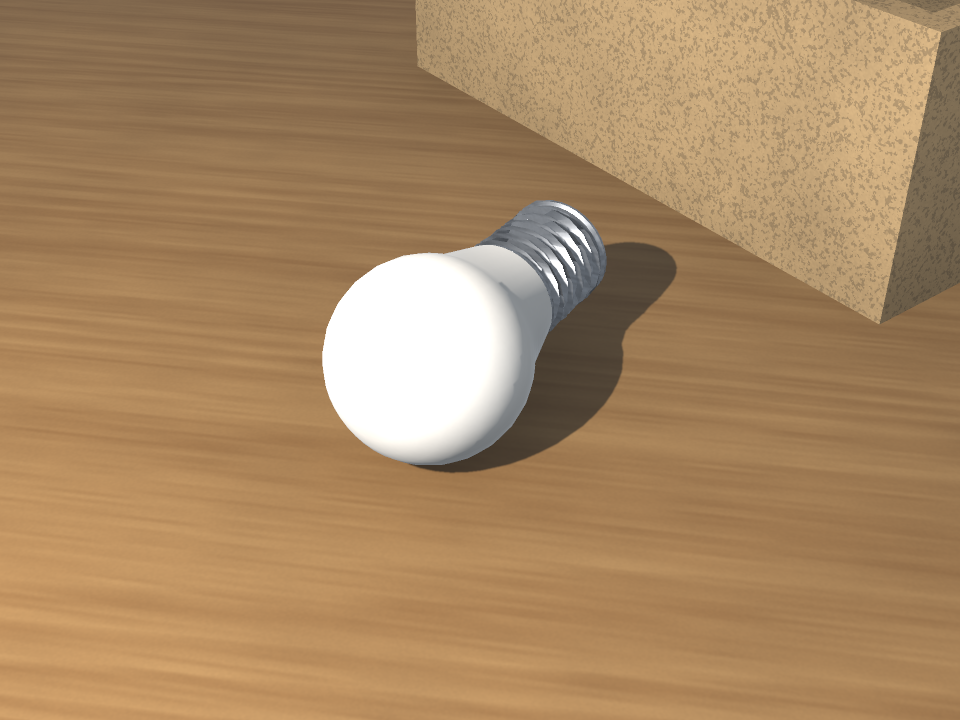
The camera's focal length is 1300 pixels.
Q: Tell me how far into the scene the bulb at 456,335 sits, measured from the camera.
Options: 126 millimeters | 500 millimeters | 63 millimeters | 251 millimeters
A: 251 millimeters
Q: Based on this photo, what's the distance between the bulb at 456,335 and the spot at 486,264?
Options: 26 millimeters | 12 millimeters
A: 26 millimeters
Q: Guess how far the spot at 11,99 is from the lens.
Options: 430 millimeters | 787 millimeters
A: 430 millimeters
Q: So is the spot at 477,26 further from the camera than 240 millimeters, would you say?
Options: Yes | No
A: Yes
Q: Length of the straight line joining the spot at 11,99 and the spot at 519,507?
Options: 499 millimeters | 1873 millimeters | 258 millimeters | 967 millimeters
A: 258 millimeters
